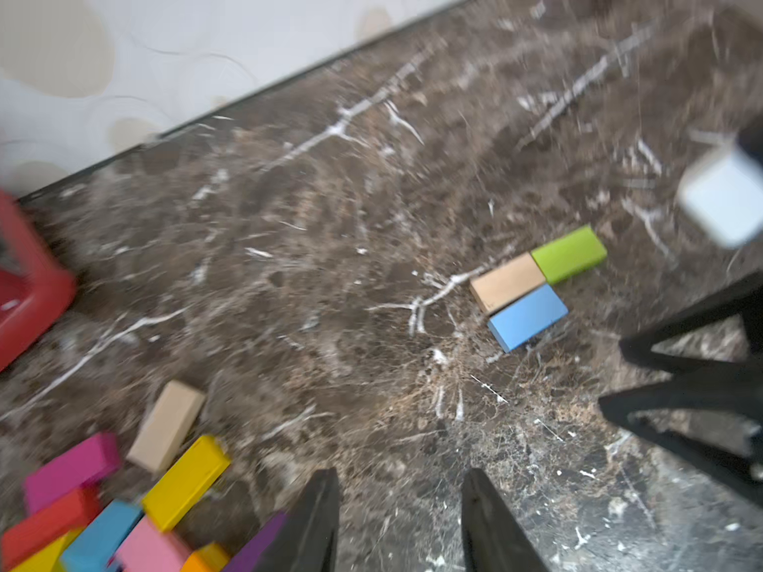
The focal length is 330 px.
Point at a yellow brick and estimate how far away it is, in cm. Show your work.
Position in the image: (194, 472)
Opposite edges: (170, 468), (201, 497)
Apparent size = sqrt((201 - 170)^2 + (497 - 468)^2) = 42 px
Physical size: about 3.2 cm
Depth = focal length * physical size / apparent size = 330 * 3.2 / 42 = 25.1 cm
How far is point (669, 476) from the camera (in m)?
0.25
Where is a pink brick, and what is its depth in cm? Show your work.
Position in the image: (91, 460)
Opposite edges: (60, 455), (78, 487)
Apparent size = sqrt((78 - 60)^2 + (487 - 455)^2) = 37 px
Physical size: about 2.9 cm
Depth = focal length * physical size / apparent size = 330 * 2.9 / 37 = 25.9 cm
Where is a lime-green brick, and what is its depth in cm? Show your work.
Position in the image: (565, 257)
Opposite edges: (540, 269), (600, 240)
Apparent size = sqrt((600 - 540)^2 + (269 - 240)^2) = 67 px
Physical size: about 6.0 cm
Depth = focal length * physical size / apparent size = 330 * 6.0 / 67 = 29.6 cm
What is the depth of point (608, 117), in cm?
36.4
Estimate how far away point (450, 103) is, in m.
0.38
